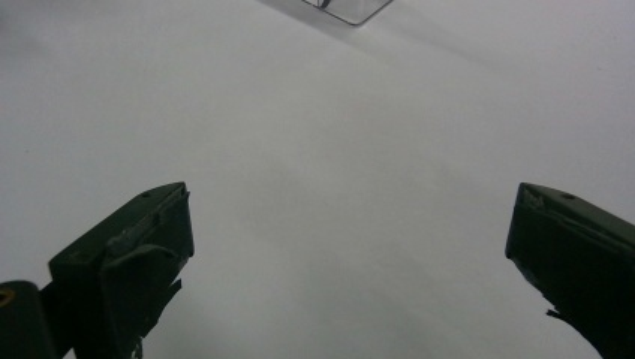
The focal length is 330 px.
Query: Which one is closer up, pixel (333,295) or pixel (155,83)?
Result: Pixel (333,295).
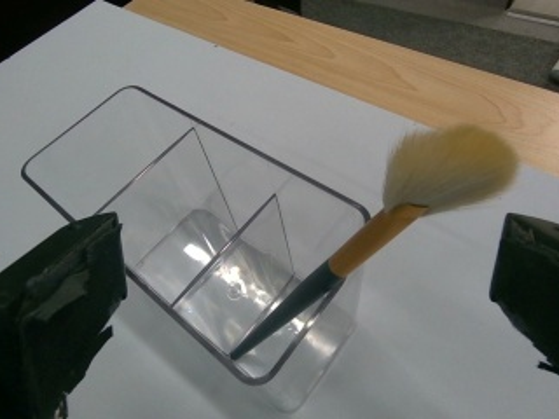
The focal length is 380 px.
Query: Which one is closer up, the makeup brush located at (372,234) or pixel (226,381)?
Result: The makeup brush located at (372,234).
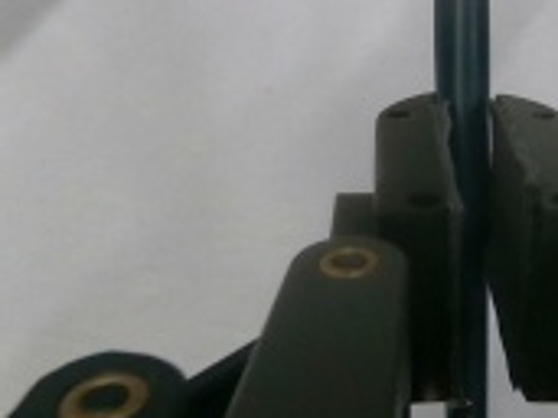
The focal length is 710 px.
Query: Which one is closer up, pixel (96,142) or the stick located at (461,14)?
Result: The stick located at (461,14).
